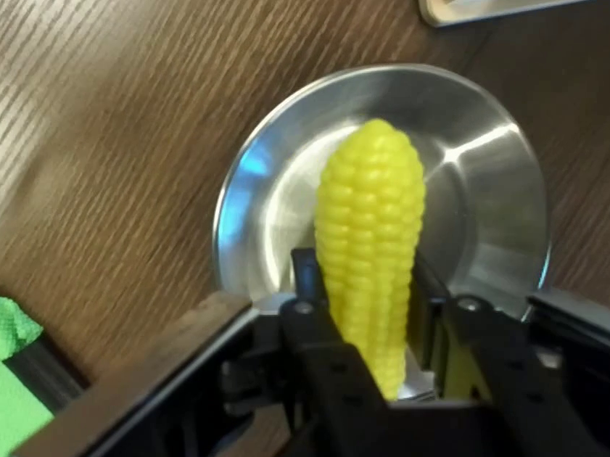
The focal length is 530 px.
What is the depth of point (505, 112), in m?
0.223
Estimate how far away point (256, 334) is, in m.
0.123
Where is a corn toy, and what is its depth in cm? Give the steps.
Location: (371, 204)
Edge pixels: (316, 251), (414, 263)
Size in the image = √((414 - 316)² + (263 - 251)²) = 99 px
Actual size ≈ 2.9 cm
Distance from the camera = focal length · actual size / size in the image = 530 · 2.9 / 99 = 15.5 cm
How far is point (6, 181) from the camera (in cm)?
21.4
